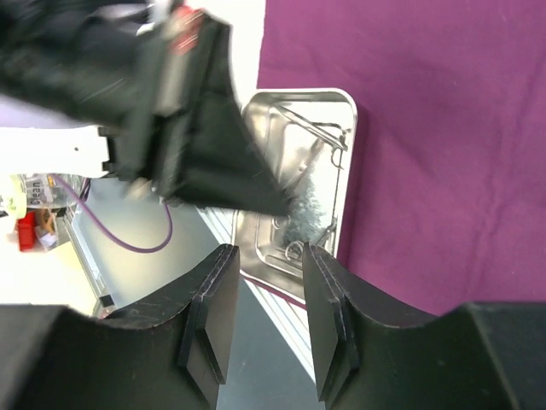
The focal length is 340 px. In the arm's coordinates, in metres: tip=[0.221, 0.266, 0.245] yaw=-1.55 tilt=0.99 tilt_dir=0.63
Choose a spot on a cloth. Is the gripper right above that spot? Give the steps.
Cloth: pixel (444, 76)
Spot straight below the gripper: (427, 202)
Offset right in the image: about 0.010 m
Offset up in the image: about 0.118 m
Image right, in the arm's axes = (cos(yaw), sin(yaw)) = (cos(-1.55), sin(-1.55)) = (0.021, -1.000)
Image up, in the arm's axes = (-sin(yaw), cos(yaw)) = (1.000, 0.021)
Move = offset right * image right + offset up * image up = 0.010 * (0.021, -1.000) + 0.118 * (1.000, 0.021) = (0.118, -0.008) m
Goal = tip + move = (0.221, 0.266) + (0.118, -0.008) = (0.339, 0.258) m
Distance to move = sqrt(0.118^2 + (-0.008)^2) = 0.118 m
Lined up (within 0.02 m)? 0.118 >= 0.02, so no
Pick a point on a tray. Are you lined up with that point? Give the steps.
Tray: pixel (302, 128)
Spot straight below the gripper: (427, 202)
Offset right in the image: about -0.149 m
Offset up in the image: about 0.080 m
Image right, in the arm's axes = (cos(yaw), sin(yaw)) = (cos(-1.55), sin(-1.55)) = (0.021, -1.000)
Image up, in the arm's axes = (-sin(yaw), cos(yaw)) = (1.000, 0.021)
Move = offset right * image right + offset up * image up = -0.149 * (0.021, -1.000) + 0.080 * (1.000, 0.021) = (0.077, 0.151) m
Goal = tip + move = (0.221, 0.266) + (0.077, 0.151) = (0.298, 0.417) m
Distance to move = sqrt(0.077^2 + 0.151^2) = 0.169 m
Lined up (within 0.02 m)? 0.169 >= 0.02, so no
